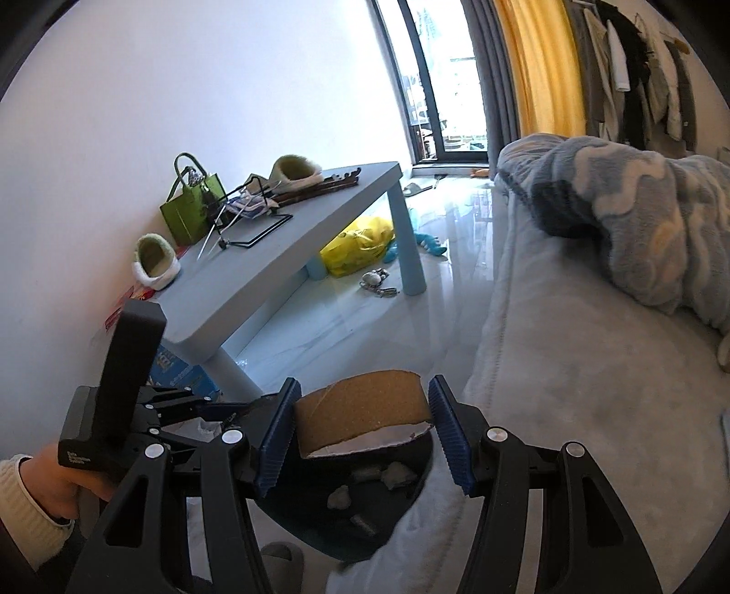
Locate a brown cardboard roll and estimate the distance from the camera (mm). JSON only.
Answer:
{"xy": [363, 407], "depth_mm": 89}

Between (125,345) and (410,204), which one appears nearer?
(125,345)

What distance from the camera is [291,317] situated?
106.3cm

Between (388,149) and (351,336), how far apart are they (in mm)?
1490

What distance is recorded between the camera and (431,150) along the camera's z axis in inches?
79.93

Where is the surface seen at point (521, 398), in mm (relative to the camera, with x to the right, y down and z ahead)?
(116, 66, 175)

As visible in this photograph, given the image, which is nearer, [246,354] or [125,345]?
[125,345]

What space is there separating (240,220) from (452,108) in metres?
1.950

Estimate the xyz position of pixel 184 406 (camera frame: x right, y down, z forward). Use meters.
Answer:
(-0.151, 0.082, 0.190)

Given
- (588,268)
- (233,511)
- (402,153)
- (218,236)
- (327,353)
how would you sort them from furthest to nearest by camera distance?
(402,153)
(327,353)
(218,236)
(588,268)
(233,511)

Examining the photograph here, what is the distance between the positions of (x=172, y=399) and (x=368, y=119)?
1819mm

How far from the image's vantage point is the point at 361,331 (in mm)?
913

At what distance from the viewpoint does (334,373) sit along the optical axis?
2.667 ft

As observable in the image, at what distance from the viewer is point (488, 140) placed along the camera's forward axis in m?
1.432

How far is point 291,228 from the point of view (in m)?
0.503

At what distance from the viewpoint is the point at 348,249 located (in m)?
1.138

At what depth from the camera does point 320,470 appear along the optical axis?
47.8 cm

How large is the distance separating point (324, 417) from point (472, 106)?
232.3cm
